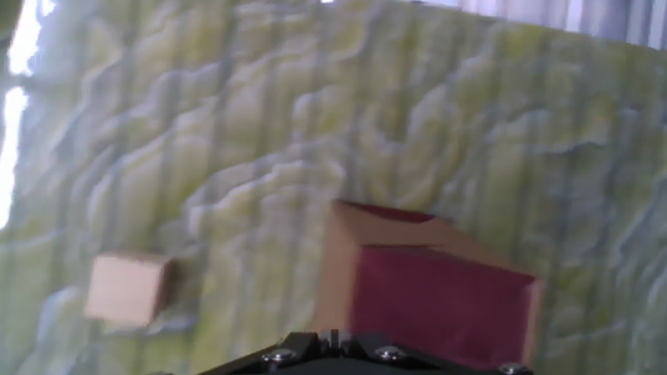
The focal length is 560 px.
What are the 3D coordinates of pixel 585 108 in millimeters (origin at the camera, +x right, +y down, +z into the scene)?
(231, -72, 510)

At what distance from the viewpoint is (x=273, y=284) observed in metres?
0.504

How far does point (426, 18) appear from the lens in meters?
0.497

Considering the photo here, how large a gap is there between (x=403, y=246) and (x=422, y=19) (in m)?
0.264

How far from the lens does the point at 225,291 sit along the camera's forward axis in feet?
1.647

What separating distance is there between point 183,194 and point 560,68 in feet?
1.170

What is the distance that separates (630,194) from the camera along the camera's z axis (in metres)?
0.516

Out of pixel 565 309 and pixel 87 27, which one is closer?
pixel 87 27

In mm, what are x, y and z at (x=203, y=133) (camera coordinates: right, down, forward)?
(-114, -47, 492)

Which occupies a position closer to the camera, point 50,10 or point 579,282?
point 50,10

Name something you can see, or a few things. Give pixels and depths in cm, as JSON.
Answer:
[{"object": "bag", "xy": [424, 282], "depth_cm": 28.6}]

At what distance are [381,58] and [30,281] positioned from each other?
14.20 inches

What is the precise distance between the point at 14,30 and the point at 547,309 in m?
0.527

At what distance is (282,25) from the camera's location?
0.490 m

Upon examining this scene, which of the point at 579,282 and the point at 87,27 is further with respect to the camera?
the point at 579,282

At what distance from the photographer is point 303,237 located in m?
0.502

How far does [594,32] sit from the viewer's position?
507 millimetres

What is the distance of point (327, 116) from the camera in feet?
1.630
